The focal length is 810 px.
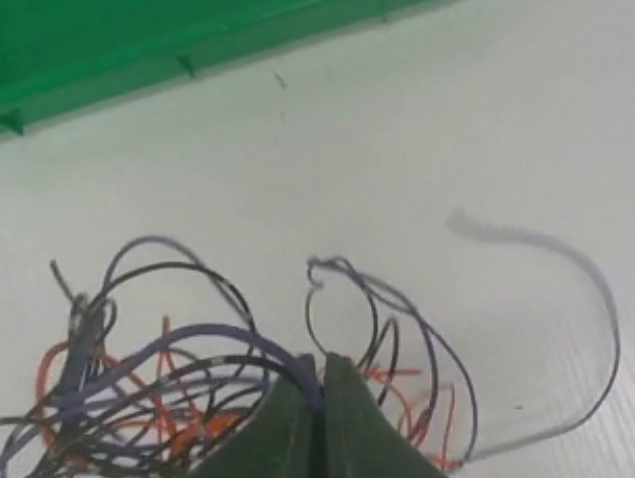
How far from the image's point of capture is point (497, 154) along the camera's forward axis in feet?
1.612

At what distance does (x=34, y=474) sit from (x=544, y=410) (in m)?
0.318

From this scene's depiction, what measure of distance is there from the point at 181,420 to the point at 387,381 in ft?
0.421

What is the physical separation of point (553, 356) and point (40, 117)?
369 millimetres

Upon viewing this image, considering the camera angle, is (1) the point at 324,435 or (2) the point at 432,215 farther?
(2) the point at 432,215

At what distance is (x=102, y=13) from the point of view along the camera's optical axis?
58.2 centimetres

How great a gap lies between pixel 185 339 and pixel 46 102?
18.0 centimetres

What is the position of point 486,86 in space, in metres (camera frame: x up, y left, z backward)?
(0.095, -0.106, -0.504)

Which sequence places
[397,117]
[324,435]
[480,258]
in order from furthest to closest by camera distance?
[397,117]
[480,258]
[324,435]

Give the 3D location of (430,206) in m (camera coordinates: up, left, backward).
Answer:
(0.020, -0.070, -0.492)

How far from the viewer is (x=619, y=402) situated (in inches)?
17.18

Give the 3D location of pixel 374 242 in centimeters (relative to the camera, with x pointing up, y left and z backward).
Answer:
(-0.2, -3.6, -49.5)

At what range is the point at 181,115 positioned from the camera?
548mm

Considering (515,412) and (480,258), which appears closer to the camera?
(515,412)

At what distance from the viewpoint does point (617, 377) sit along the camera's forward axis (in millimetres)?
440

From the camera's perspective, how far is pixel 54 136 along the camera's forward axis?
0.566 metres

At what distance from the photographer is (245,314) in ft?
1.645

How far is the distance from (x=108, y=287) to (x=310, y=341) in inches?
5.56

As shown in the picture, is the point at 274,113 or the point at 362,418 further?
the point at 274,113

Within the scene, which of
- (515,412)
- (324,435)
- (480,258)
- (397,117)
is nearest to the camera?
(324,435)

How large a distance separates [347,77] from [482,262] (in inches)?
5.92

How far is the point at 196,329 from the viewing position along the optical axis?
1.640 feet

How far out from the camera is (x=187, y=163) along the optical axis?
21.17 inches
